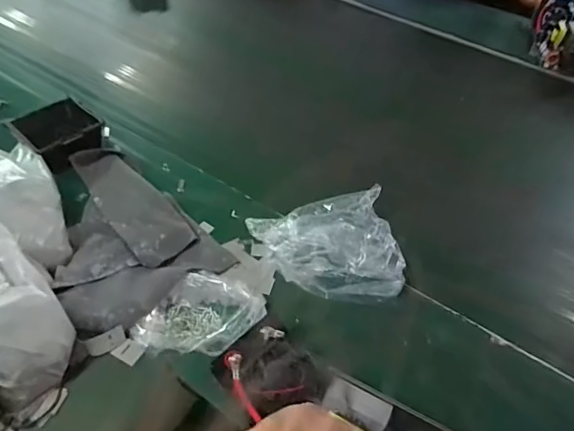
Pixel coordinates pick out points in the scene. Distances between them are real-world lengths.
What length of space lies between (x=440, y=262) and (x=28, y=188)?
1166mm

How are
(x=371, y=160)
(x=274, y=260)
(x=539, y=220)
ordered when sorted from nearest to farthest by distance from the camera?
(x=274, y=260) < (x=539, y=220) < (x=371, y=160)

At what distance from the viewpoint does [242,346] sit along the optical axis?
52.6cm

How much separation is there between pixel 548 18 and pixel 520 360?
108.4 cm

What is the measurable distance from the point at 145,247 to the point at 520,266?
43.86 inches

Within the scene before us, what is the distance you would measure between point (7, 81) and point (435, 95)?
1.070m

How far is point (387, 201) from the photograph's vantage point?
1.437 metres

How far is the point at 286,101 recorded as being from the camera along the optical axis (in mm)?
1516

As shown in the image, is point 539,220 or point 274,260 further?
point 539,220

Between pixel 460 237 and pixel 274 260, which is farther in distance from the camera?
pixel 460 237

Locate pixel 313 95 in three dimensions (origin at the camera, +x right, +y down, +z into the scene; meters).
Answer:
(0.086, -0.389, 1.498)

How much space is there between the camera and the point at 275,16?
4.821ft

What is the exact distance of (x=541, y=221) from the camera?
1288 mm

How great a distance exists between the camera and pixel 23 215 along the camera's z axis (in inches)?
24.35

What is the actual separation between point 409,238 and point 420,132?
0.318 meters

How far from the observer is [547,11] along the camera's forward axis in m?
1.286

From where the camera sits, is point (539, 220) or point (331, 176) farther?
point (331, 176)

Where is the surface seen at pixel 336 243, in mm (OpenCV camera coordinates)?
(70, 40, 660)

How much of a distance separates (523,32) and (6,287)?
1.385m

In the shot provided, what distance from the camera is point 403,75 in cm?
138.5

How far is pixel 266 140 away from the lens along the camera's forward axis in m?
1.539

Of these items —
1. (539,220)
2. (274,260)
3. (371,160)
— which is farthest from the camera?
(371,160)

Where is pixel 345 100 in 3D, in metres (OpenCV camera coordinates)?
(0.186, -0.367, 1.472)
